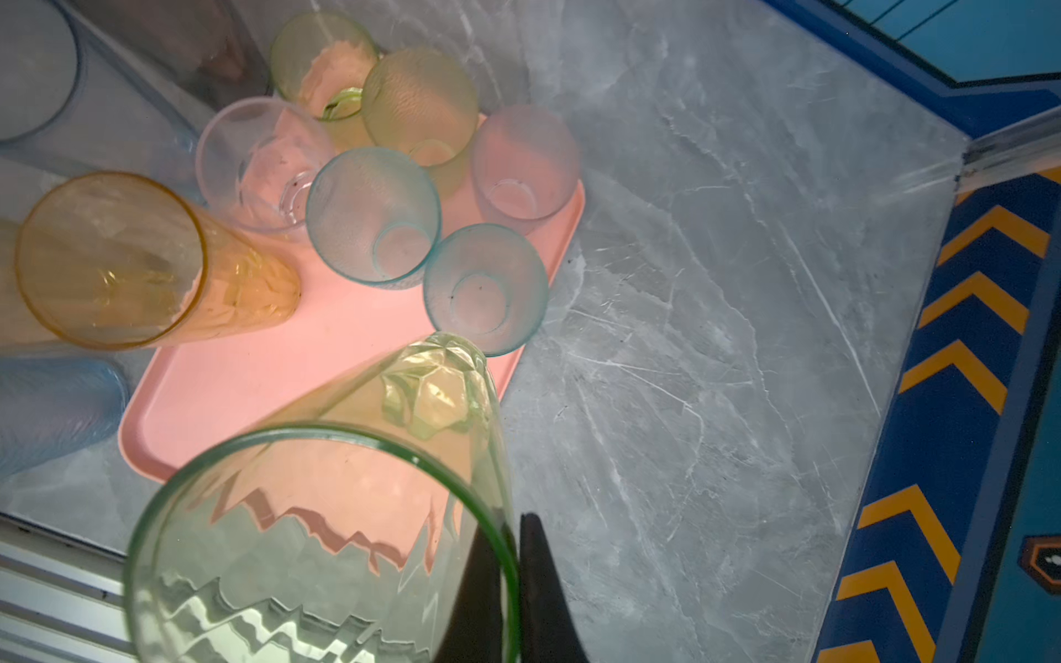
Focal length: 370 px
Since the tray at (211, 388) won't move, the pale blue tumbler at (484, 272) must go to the left in the image to meet it.
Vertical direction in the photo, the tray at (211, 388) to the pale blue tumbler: up.
